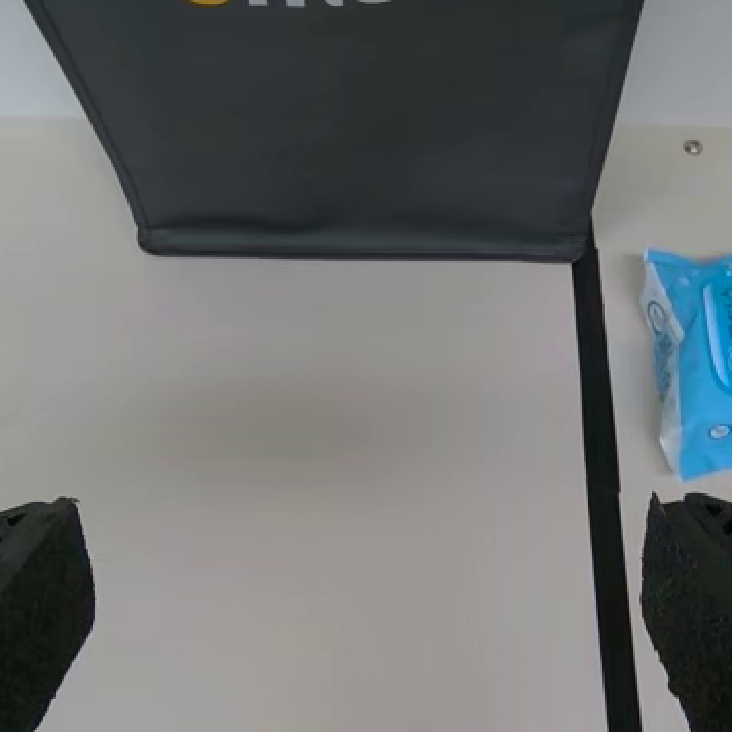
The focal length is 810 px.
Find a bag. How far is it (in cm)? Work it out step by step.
Pixel: (274, 114)
Opposite edges: (91, 118), (613, 118)
Size in pixels = 613 − 91 = 522 px
Real size ≈ 28.9 cm
Depth = focal length × real size ÷ size in pixels = 810 × 28.9 ÷ 522 = 44.8 cm
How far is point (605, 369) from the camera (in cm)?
50.8
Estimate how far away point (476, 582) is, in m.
0.449
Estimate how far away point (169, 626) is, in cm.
43.7
